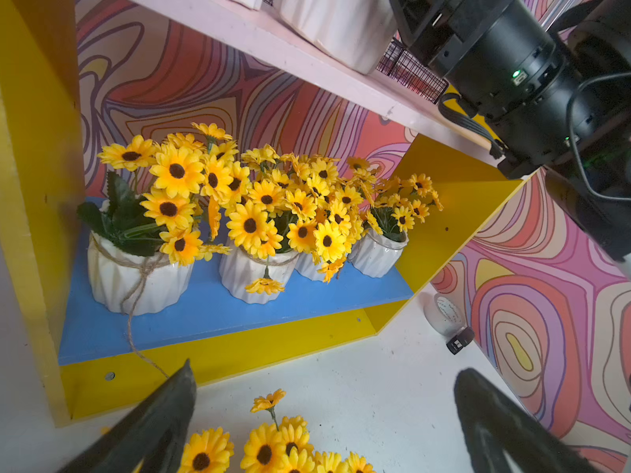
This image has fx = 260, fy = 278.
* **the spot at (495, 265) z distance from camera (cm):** 75.0
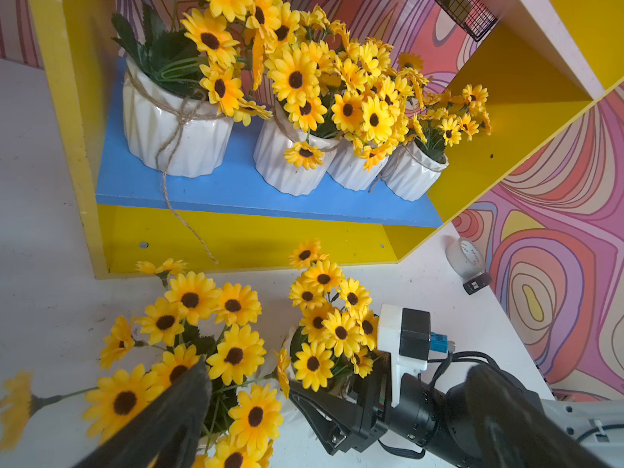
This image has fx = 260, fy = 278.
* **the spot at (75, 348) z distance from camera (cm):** 28.6
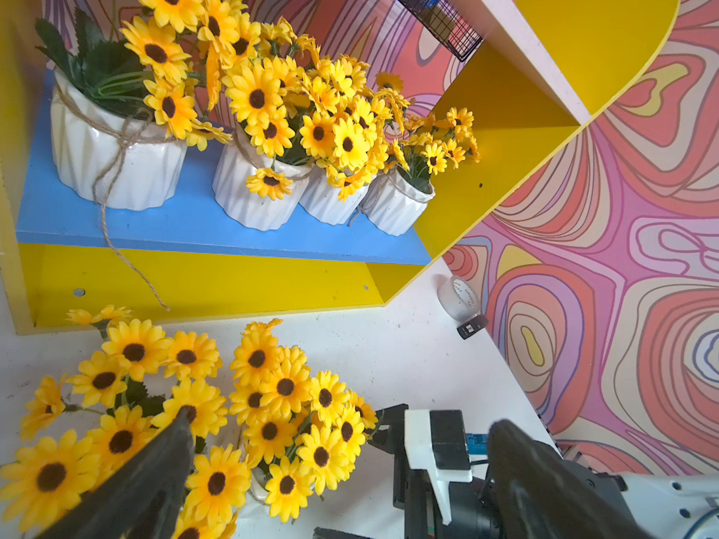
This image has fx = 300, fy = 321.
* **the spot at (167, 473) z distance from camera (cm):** 7.8
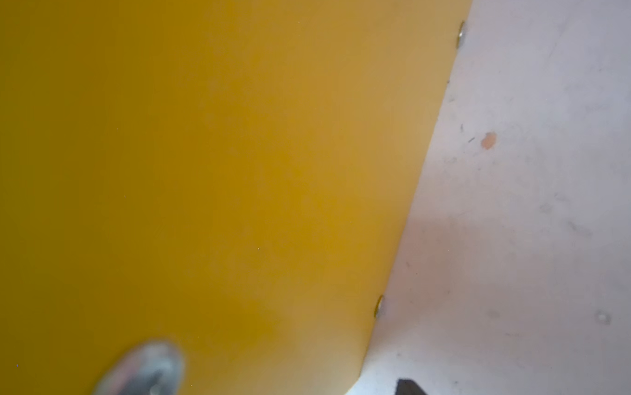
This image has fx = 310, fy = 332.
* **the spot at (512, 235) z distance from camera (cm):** 14.7
